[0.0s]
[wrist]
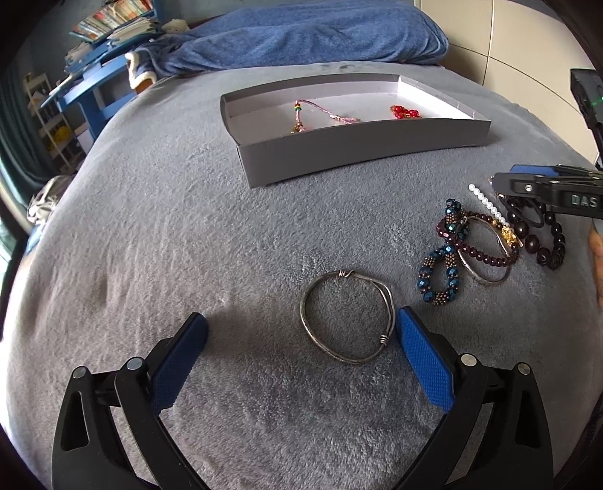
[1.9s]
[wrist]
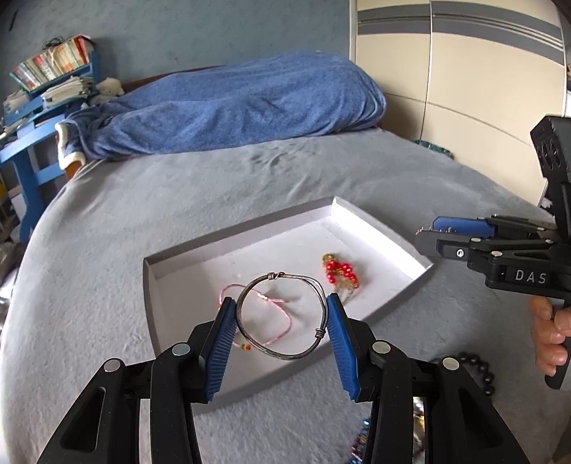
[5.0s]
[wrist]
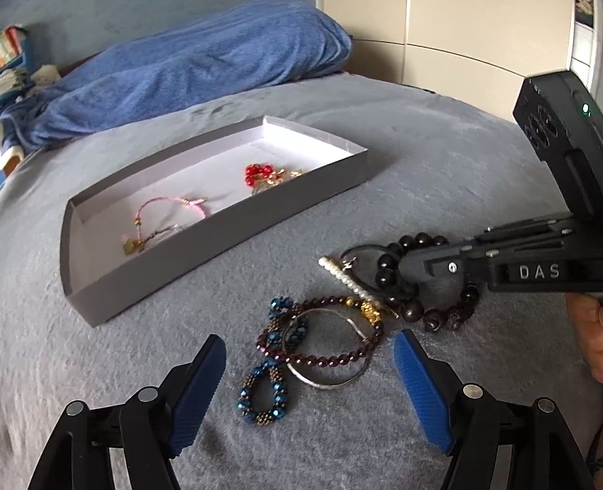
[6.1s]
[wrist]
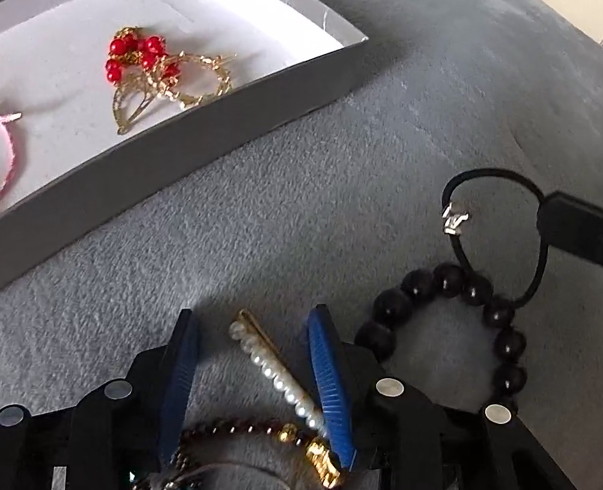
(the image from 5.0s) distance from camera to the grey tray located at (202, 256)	19.6 cm
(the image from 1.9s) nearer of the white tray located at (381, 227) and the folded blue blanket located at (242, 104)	the white tray
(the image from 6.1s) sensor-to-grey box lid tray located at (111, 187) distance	10.6 cm
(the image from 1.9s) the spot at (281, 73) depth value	93.6 cm
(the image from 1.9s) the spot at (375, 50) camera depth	138.4 cm
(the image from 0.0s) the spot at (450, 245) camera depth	11.3 cm
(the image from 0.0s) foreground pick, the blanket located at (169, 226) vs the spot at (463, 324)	the spot at (463, 324)
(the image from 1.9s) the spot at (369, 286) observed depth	26.7 cm
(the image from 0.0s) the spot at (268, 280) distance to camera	11.8 cm
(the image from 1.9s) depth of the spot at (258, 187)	48.7 cm
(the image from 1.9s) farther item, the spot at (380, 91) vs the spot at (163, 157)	the spot at (380, 91)
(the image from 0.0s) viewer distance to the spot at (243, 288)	11.6 cm
